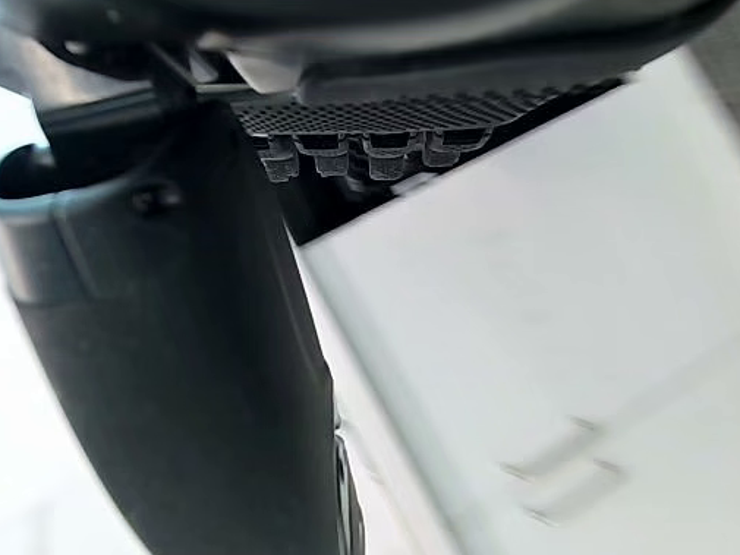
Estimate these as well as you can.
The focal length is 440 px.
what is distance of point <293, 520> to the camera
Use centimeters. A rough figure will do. The camera is 7 centimeters from point <293, 520>.
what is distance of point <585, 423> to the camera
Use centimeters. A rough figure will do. The camera is 65 centimeters from point <585, 423>.
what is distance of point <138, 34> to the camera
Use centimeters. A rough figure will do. The camera is 5 centimeters from point <138, 34>.
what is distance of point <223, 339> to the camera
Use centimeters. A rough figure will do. The camera is 6 centimeters from point <223, 339>.
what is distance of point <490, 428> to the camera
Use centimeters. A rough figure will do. The camera is 63 centimeters from point <490, 428>.
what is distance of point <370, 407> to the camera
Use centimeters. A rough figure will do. The camera is 58 centimeters from point <370, 407>.
